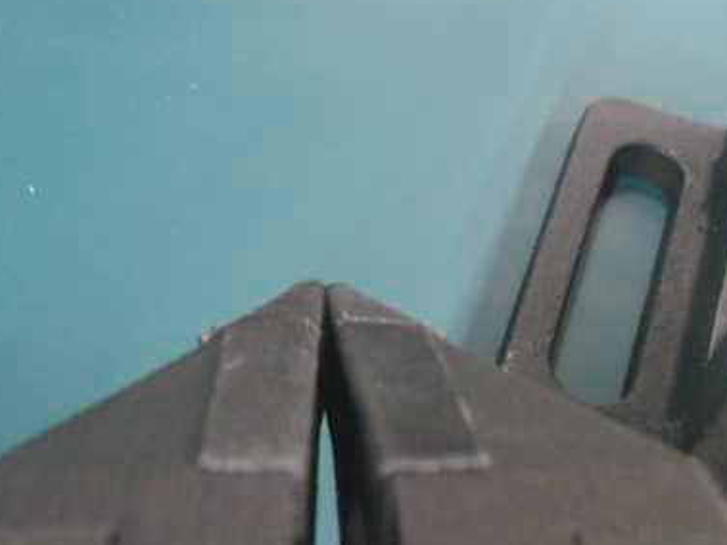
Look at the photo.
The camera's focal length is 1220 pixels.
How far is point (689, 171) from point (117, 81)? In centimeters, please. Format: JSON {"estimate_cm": 13.4}
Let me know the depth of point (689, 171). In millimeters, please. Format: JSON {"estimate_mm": 285}
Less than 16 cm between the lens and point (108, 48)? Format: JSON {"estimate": false}
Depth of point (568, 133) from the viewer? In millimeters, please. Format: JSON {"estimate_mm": 295}
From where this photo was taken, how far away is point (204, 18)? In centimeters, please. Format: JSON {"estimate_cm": 30.1}
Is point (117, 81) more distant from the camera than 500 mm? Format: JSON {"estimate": false}
